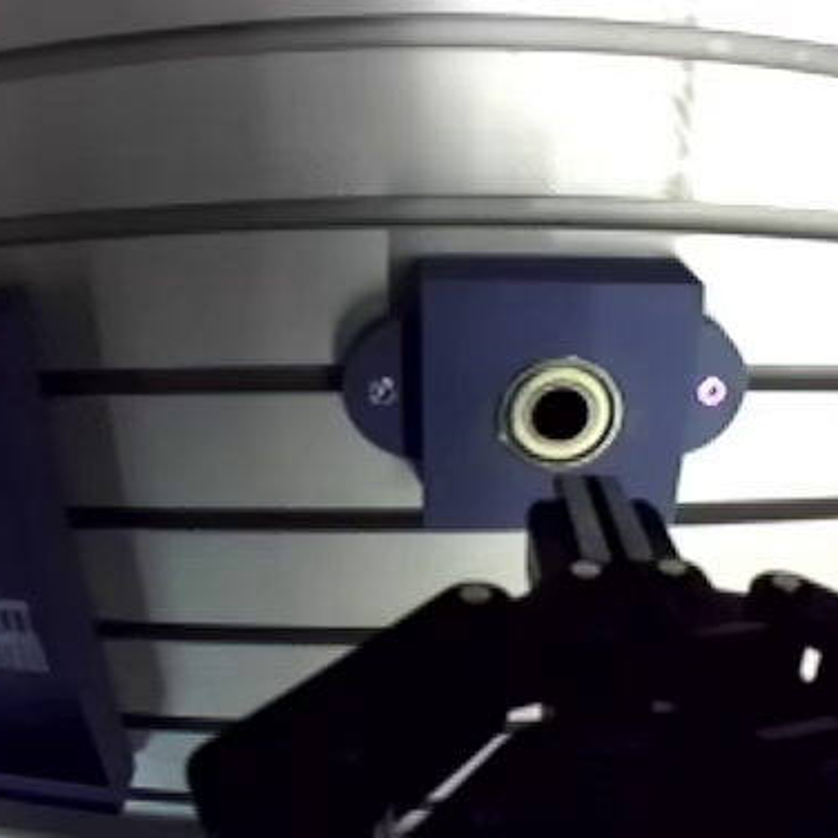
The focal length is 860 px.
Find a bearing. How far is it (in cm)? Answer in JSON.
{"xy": [520, 417], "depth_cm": 22.9}
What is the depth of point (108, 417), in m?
0.256
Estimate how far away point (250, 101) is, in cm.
21.3
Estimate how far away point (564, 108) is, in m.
0.216
